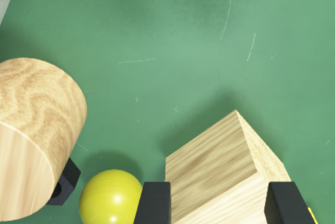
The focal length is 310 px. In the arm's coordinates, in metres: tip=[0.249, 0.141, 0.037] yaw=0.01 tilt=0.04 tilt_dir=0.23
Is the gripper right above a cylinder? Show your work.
Cylinder: pixel (2, 141)
Spot straight below the gripper: (197, 73)
Error right in the image ≈ -0.086 m
Error up in the image ≈ -0.002 m
Image right, in the arm's axes = (cos(yaw), sin(yaw)) = (cos(0.01), sin(0.01)) = (1.000, 0.010)
Image up, in the arm's axes = (-sin(yaw), cos(yaw)) = (-0.010, 1.000)
Move = error right · image right + error up · image up = -0.086 · (1.000, 0.010) + (-0.002) · (-0.010, 1.000) = (-0.086, -0.003) m
New position = tip + move = (0.249, 0.141) + (-0.086, -0.003) = (0.163, 0.138) m
Distance to move = √((-0.086)² + (-0.003)²) = 0.086 m
Lined up (within 0.02 m)? 0.086 ≥ 0.02, so no
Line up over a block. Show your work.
Block: pixel (224, 195)
Spot straight below the gripper: (197, 73)
Error right in the image ≈ 0.010 m
Error up in the image ≈ -0.040 m
Image right, in the arm's axes = (cos(yaw), sin(yaw)) = (cos(0.01), sin(0.01)) = (1.000, 0.010)
Image up, in the arm's axes = (-sin(yaw), cos(yaw)) = (-0.010, 1.000)
Move = error right · image right + error up · image up = 0.010 · (1.000, 0.010) + (-0.040) · (-0.010, 1.000) = (0.010, -0.040) m
New position = tip + move = (0.249, 0.141) + (0.010, -0.040) = (0.259, 0.101) m
Distance to move = √(0.010² + (-0.040)²) = 0.041 m
Lined up already (within 0.02 m)? 0.041 ≥ 0.02, so no
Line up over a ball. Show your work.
Ball: pixel (110, 203)
Spot straight below the gripper: (197, 73)
Error right in the image ≈ -0.054 m
Error up in the image ≈ -0.067 m
Image right, in the arm's axes = (cos(yaw), sin(yaw)) = (cos(0.01), sin(0.01)) = (1.000, 0.010)
Image up, in the arm's axes = (-sin(yaw), cos(yaw)) = (-0.010, 1.000)
Move = error right · image right + error up · image up = -0.054 · (1.000, 0.010) + (-0.067) · (-0.010, 1.000) = (-0.053, -0.068) m
New position = tip + move = (0.249, 0.141) + (-0.053, -0.068) = (0.196, 0.073) m
Distance to move = √((-0.053)² + (-0.068)²) = 0.086 m
Lined up already (within 0.02 m)? 0.086 ≥ 0.02, so no
